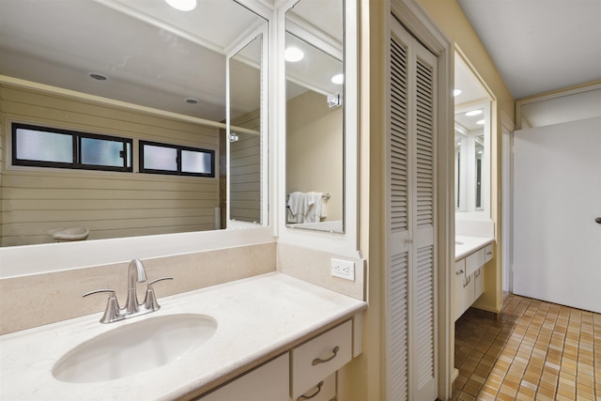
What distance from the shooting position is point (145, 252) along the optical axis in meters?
1.11

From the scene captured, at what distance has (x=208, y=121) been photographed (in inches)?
54.6

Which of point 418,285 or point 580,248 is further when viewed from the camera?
point 580,248

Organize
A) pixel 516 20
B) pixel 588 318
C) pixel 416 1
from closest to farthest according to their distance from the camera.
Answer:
1. pixel 416 1
2. pixel 516 20
3. pixel 588 318

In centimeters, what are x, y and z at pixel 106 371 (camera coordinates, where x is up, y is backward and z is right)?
(-54, -85, -61)

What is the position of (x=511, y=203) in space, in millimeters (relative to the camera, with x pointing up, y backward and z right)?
(-36, -3492, 2700)

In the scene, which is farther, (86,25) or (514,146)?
(514,146)

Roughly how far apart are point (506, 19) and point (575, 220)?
235cm

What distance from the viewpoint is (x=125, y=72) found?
44.1 inches

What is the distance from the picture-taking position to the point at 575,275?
9.87 feet

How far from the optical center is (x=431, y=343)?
63.7 inches

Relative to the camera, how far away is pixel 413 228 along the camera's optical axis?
4.81ft

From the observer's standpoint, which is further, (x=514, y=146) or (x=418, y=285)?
(x=514, y=146)

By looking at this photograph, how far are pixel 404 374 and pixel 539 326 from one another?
7.28 ft

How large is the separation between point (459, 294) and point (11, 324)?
8.13ft

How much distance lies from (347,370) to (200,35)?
1714mm

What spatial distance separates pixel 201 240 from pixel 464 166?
3.14 metres

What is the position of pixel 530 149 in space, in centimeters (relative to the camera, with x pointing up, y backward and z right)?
(61, -329, 277)

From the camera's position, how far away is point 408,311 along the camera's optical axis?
1412 mm

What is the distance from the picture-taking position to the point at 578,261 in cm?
298

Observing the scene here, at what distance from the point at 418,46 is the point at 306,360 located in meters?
1.65

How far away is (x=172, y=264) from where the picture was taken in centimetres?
116

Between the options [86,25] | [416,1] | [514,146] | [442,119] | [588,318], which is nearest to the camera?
[86,25]
